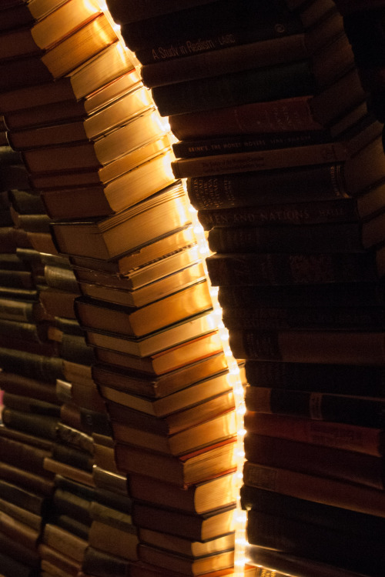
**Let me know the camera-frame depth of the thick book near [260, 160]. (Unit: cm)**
Roughly 116.5 centimeters.

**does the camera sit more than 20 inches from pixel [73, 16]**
Yes.

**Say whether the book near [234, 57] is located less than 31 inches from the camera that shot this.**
No.

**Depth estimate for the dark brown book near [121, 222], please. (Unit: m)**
Roughly 1.245 meters.

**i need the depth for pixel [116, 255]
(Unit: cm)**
Roughly 124.4 centimeters.

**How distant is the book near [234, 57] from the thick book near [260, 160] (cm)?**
Roughly 12.1 centimeters.

